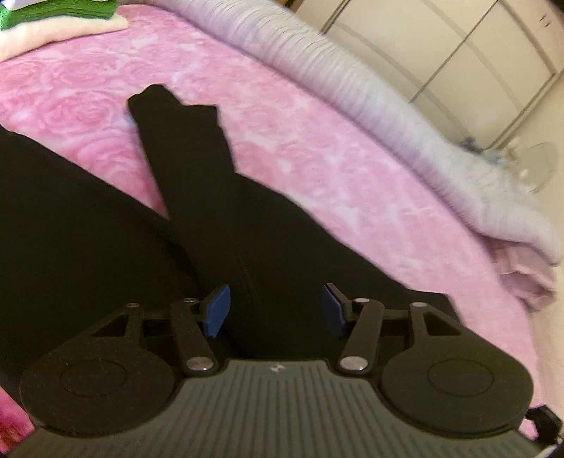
the rolled striped quilt seen at (351, 81) rearward offset from the pink rose-patterned bedspread seen at (317, 159) - 7.8 inches
farther from camera (the spot at pixel (494, 314) vs the spot at pixel (136, 65)) - the spot at pixel (494, 314)
the spot at pixel (372, 62) range from camera - 65.1 inches
3D dist the rolled striped quilt seen at (351, 81) to the pink rose-patterned bedspread seen at (317, 159) - 14.5 inches
